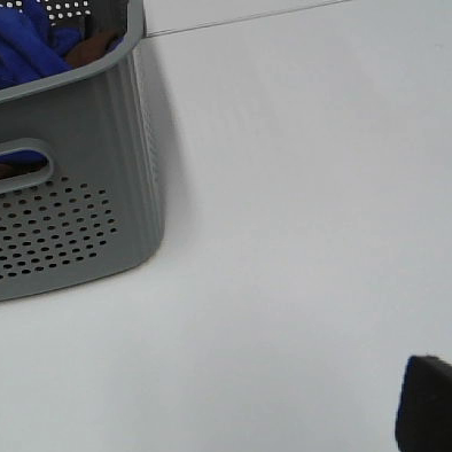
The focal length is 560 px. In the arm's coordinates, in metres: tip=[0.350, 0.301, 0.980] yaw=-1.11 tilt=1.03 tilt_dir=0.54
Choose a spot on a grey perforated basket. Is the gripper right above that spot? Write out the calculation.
Grey perforated basket: at (7, 236)
Where the gripper would land: below the picture
Error right in the picture ≈ -0.136 m
Error up in the picture ≈ 0.203 m
Picture right, in the arm's axes = (cos(yaw), sin(yaw)) = (cos(-1.11), sin(-1.11)) = (0.445, -0.896)
Picture up, in the arm's axes = (-sin(yaw), cos(yaw)) = (0.896, 0.445)
Move = error right * picture right + error up * picture up = -0.136 * (0.445, -0.896) + 0.203 * (0.896, 0.445) = (0.121, 0.212) m
Goal = tip + move = (0.350, 0.301) + (0.121, 0.212) = (0.471, 0.513) m
Length of the move = sqrt(0.121^2 + 0.212^2) = 0.244 m
Lined up (within 0.02 m)? 0.244 >= 0.02, so no
